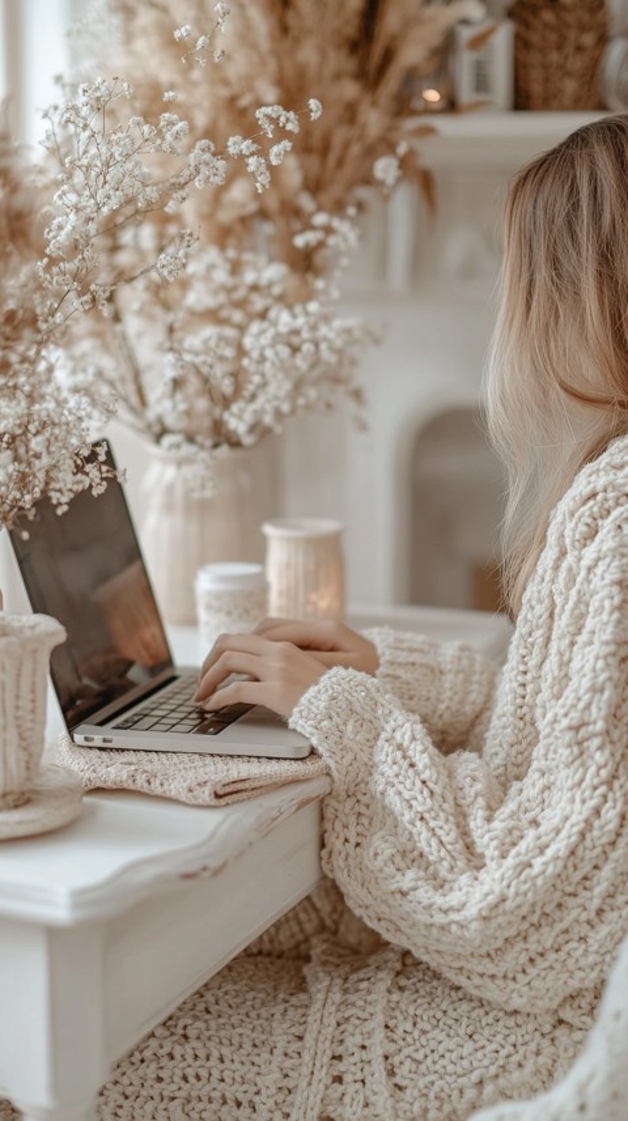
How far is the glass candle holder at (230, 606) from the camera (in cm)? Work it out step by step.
Edge pixels: (209, 564), (209, 649)
True span ≈ 9.7 cm
Span in pixels = 649 - 564 = 85 px
Focal length ≈ 1270 px
Distance = focal length * true span / span in pixels = 1270 * 9.7 / 85 = 144.9 cm
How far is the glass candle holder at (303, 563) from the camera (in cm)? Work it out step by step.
Edge pixels: (303, 518), (303, 619)
True span ≈ 12.9 cm
Span in pixels = 619 - 518 = 101 px
Distance = focal length * true span / span in pixels = 1270 * 12.9 / 101 = 162.2 cm
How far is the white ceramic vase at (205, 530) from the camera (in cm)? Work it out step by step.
Edge pixels: (191, 451), (191, 625)
True span ≈ 23.7 cm
Span in pixels = 625 - 451 = 174 px
Distance = focal length * true span / span in pixels = 1270 * 23.7 / 174 = 173.0 cm
